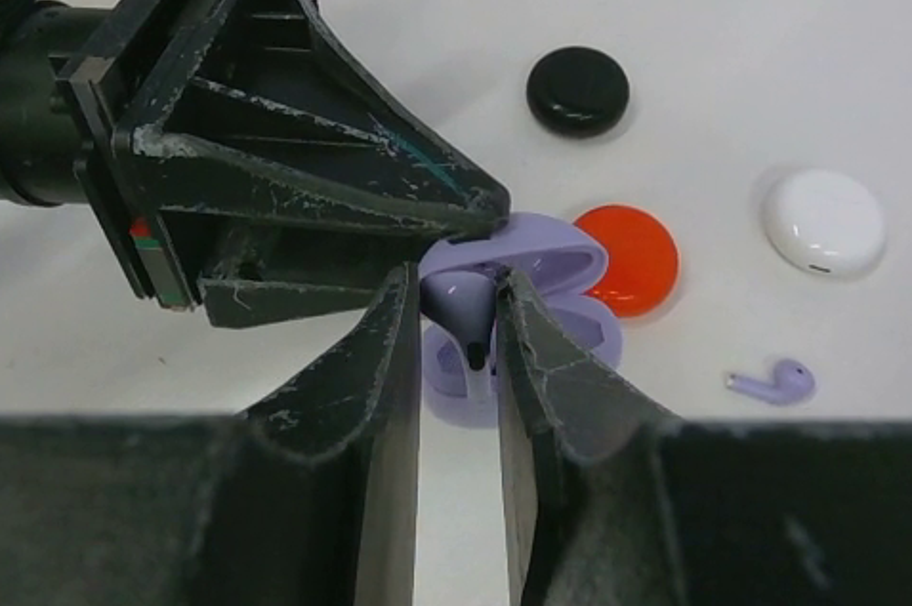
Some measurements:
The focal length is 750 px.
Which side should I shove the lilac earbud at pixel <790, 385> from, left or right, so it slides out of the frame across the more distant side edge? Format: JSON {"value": "right"}
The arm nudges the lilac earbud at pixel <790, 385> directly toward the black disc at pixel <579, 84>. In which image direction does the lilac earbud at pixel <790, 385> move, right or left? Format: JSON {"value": "left"}
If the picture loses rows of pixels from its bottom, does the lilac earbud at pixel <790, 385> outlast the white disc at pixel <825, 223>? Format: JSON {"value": "no"}
